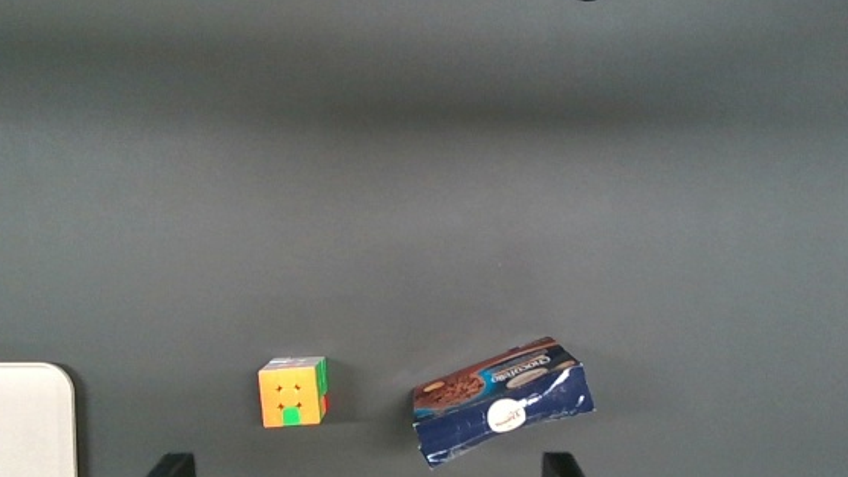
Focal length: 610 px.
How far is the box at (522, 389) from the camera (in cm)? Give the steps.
Physical span ≈ 15.7 cm
Endpoints: (414, 428), (582, 369)
Span in the image = √((582 - 414)² + (428 - 369)²) = 178 px
Distance from the camera = focal length × physical span / span in the image = 610 × 15.7 / 178 = 53.8 cm
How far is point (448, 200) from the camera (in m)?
0.62
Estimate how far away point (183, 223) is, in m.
0.62
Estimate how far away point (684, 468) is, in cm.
63.9
